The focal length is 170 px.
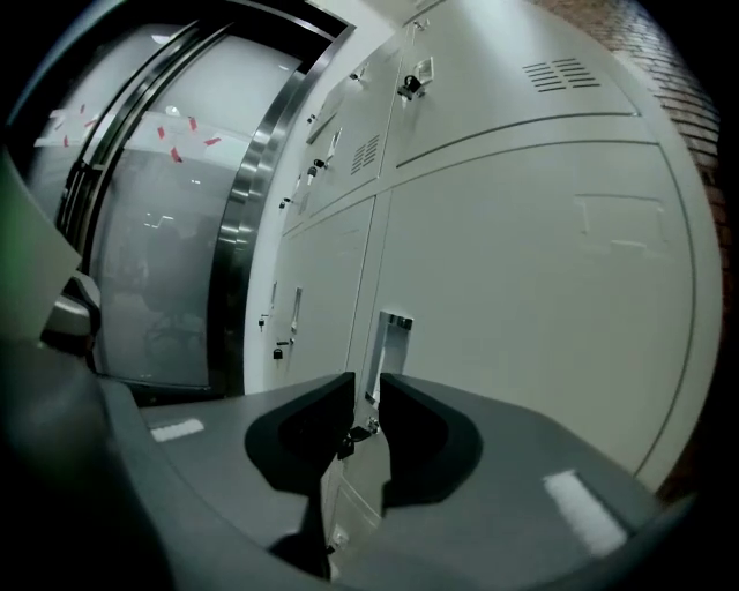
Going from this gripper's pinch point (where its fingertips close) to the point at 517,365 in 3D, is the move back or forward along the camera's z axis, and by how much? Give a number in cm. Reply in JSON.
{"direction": "back", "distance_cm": 2.3}

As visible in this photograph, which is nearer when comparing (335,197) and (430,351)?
(430,351)

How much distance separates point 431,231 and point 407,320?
0.085m

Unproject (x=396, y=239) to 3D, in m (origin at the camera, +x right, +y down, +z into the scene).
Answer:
(0.029, -0.055, 0.183)

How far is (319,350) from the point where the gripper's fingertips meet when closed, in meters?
0.217

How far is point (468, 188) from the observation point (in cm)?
12.1

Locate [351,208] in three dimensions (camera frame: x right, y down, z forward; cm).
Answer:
(-3.0, -13.6, 27.2)

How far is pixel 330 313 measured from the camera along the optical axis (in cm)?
28.0

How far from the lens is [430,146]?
15.5 cm

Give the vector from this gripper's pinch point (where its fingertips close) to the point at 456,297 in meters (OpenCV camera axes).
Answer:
(0.073, -0.048, 0.017)

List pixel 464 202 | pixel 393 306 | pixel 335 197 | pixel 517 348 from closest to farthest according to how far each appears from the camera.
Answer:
pixel 517 348, pixel 464 202, pixel 393 306, pixel 335 197

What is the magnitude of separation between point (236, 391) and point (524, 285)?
0.959 meters

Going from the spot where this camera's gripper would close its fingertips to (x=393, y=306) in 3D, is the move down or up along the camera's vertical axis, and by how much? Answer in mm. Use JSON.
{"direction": "up", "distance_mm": 37}

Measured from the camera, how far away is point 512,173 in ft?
0.303

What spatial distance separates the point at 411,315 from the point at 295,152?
905mm

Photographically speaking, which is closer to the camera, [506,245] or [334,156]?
[506,245]

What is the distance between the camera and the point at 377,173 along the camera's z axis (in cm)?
23.0

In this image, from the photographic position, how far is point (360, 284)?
0.225 m

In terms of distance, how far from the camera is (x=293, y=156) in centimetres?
64.3

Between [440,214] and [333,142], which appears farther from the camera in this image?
[333,142]

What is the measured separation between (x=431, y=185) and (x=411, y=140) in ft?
0.302

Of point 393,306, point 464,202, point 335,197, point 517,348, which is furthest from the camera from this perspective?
point 335,197

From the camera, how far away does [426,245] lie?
15.1 centimetres

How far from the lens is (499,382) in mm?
90

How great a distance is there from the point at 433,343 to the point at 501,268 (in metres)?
0.076

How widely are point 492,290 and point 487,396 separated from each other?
0.072 metres

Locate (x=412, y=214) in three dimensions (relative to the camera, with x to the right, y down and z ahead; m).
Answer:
(0.044, -0.079, 0.168)
